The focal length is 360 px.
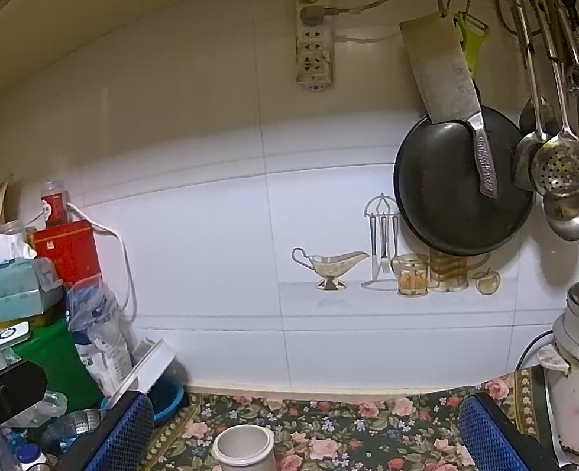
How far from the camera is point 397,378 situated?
2.105 ft

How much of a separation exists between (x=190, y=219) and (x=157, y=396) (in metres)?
0.392

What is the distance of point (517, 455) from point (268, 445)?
0.475 meters

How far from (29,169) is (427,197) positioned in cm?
92.8

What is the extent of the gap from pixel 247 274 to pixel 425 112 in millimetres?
429

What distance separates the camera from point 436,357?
2.020 ft

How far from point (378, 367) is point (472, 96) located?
50.3 centimetres

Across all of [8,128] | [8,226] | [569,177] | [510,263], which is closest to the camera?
[569,177]

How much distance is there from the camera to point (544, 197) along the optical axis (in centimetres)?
47.4

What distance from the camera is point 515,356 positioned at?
0.575 metres

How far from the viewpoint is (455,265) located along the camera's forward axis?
0.583 meters

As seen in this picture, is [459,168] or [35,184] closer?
[459,168]

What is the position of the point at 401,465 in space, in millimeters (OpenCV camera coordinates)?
(181, 366, 483)

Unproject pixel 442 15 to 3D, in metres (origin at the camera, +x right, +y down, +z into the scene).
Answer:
(0.221, -0.343, 0.444)

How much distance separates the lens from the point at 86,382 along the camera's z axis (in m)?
0.612

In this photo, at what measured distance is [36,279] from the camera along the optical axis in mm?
571

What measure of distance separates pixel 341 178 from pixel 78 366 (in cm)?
61.4

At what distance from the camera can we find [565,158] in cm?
41.8

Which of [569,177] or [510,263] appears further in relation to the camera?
[510,263]

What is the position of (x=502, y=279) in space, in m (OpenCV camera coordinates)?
(0.375, 0.066, 0.564)

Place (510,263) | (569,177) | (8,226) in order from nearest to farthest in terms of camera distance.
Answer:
(569,177) → (510,263) → (8,226)

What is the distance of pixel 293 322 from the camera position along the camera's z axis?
0.672 m
